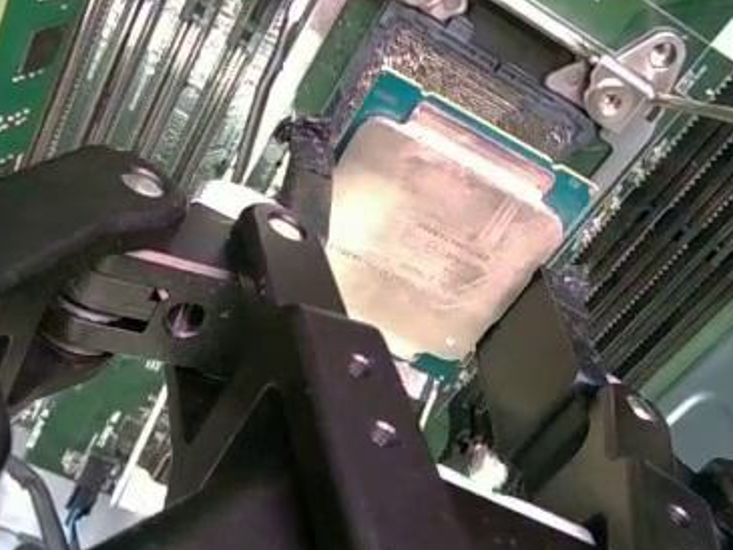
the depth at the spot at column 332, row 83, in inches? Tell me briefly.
The camera sees the spot at column 332, row 83 at a depth of 6.6in.

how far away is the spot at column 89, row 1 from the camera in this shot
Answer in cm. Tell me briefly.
Measured from the camera, the spot at column 89, row 1 is 15.5cm away.

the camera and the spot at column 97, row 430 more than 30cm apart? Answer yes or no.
No

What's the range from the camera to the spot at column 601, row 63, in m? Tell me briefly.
The spot at column 601, row 63 sits 0.159m from the camera.

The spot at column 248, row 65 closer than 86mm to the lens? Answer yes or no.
No

